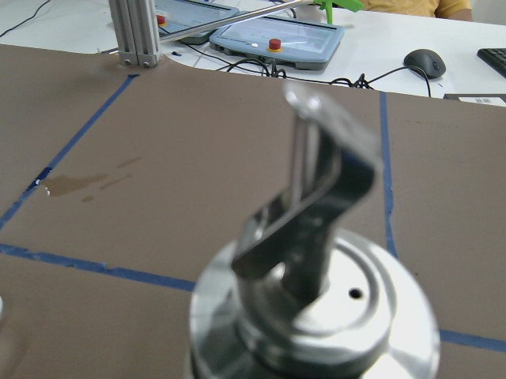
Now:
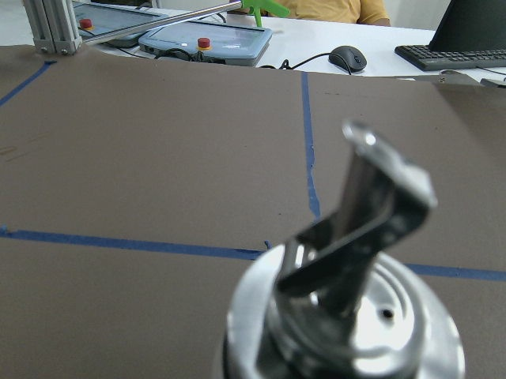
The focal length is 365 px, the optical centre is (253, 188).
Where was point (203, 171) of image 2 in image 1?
hidden
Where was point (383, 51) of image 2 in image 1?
[465, 54]
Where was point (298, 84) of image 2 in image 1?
[376, 108]
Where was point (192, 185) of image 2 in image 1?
hidden
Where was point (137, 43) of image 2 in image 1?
[208, 40]
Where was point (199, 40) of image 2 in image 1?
[270, 42]
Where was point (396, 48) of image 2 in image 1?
[479, 51]
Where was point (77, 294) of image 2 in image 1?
[171, 342]
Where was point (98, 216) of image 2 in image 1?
[185, 257]
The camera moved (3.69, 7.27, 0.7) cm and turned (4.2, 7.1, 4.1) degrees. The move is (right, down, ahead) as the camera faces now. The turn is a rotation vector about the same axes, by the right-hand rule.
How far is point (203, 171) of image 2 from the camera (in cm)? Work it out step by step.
Match in image 1: hidden, so can't triangulate
Depth ≈ 38.8 cm
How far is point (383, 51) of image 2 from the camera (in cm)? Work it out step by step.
Match in image 1: (465, 54)
Lens distortion: small
With the camera's turn undone = (465, 54) rotated by (-4.2, -7.1, -4.1) degrees = (396, 78)
Disparity in y = 78 - 51 = 27 px
Pixels from centre = 78 - 188 = -110 px
Depth = (focal length × move down - pixels from centre × move ahead) / disparity = (365 × 7.27 - (-110) × 0.7) / 27 = (2653.55 - (-77)) / 27 = 2730.55 / 27 = 101.1 cm
